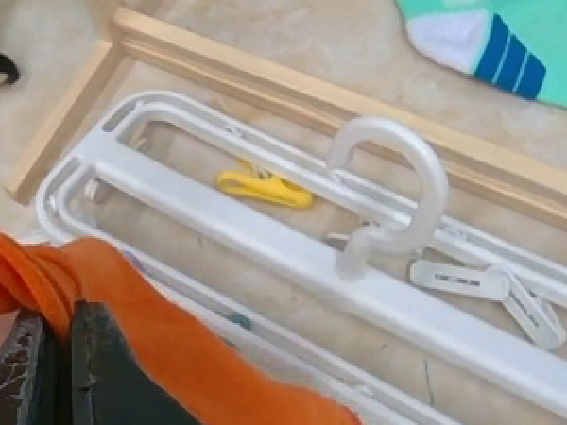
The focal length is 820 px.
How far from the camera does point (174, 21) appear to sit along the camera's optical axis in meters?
0.578

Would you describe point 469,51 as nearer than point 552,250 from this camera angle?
No

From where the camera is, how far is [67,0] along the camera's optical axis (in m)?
0.588

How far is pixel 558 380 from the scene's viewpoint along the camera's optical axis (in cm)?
44.7

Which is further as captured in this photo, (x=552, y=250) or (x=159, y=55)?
(x=159, y=55)

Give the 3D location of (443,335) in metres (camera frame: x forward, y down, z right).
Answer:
(0.450, 0.063, 0.078)

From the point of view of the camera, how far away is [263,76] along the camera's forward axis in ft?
1.668

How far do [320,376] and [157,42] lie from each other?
237 mm

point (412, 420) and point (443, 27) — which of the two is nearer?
point (412, 420)

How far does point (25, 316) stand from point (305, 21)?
0.472 metres

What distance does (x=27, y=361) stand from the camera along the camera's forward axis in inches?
4.06

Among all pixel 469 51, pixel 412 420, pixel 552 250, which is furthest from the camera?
pixel 469 51

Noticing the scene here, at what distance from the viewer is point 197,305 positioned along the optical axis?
0.473 m

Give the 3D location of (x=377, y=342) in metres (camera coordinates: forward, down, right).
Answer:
(0.488, 0.074, 0.050)

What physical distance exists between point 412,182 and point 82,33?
0.827 feet

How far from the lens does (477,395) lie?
477 mm

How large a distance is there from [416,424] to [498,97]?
21.0 centimetres

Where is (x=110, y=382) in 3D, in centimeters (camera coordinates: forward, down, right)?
(9.9, 2.1, -2.1)

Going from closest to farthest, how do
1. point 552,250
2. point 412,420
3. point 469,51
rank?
point 412,420 → point 552,250 → point 469,51

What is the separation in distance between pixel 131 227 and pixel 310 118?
0.133m

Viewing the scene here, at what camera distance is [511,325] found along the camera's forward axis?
1.603 ft

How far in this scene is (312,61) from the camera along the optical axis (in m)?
0.561

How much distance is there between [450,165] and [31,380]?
0.435 meters
